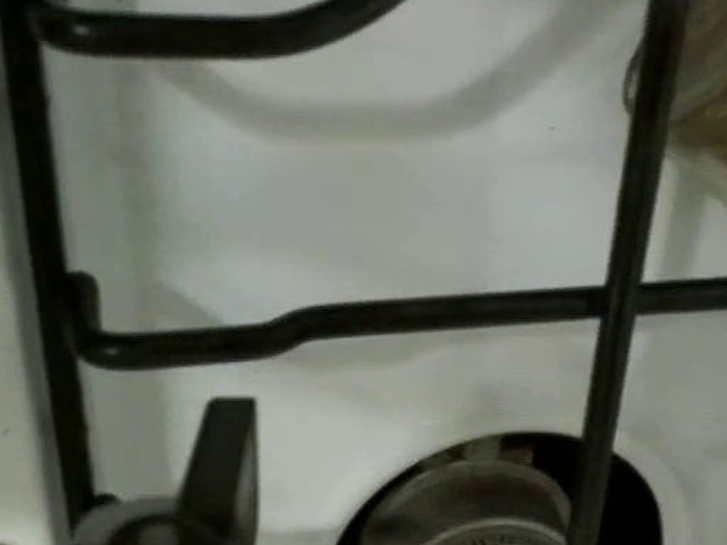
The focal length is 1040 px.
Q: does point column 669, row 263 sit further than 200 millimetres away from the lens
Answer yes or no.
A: Yes
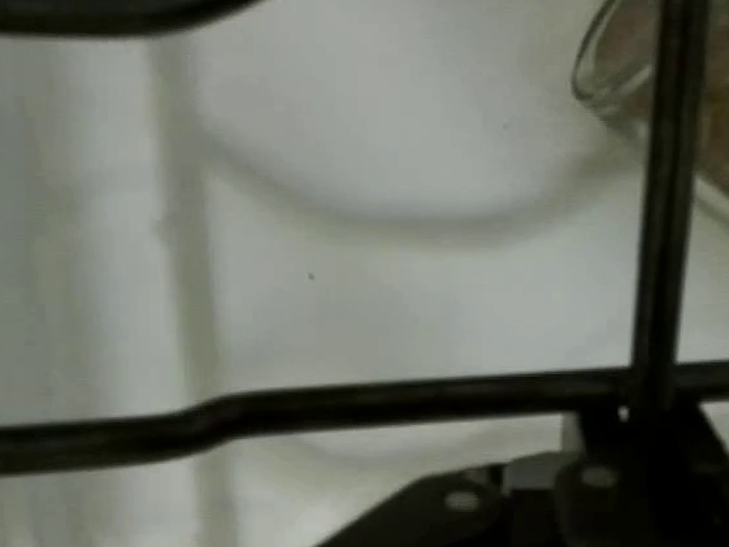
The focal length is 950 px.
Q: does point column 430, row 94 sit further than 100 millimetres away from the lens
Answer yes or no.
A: Yes
